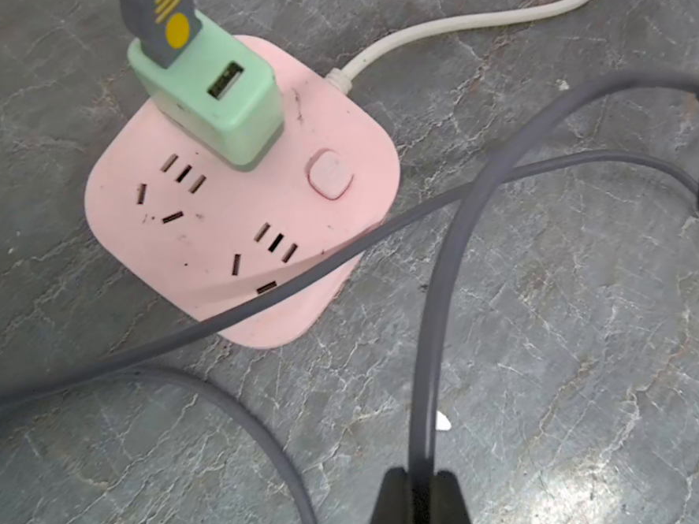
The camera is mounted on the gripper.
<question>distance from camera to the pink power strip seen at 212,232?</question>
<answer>The z-distance from the camera to the pink power strip seen at 212,232 is 199 mm.</answer>
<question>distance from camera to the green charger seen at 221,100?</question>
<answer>The z-distance from the camera to the green charger seen at 221,100 is 160 mm.</answer>
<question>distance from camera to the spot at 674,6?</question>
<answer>The z-distance from the camera to the spot at 674,6 is 259 mm.</answer>
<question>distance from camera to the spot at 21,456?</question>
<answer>The z-distance from the camera to the spot at 21,456 is 216 mm.</answer>
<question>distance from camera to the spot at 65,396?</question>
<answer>The z-distance from the camera to the spot at 65,396 is 219 mm.</answer>
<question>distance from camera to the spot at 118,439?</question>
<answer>The z-distance from the camera to the spot at 118,439 is 218 mm.</answer>
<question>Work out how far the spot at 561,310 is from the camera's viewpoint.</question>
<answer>Seen from the camera, the spot at 561,310 lies at a depth of 235 mm.</answer>
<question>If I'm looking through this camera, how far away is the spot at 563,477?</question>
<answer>The picture puts the spot at 563,477 at a depth of 228 mm.</answer>
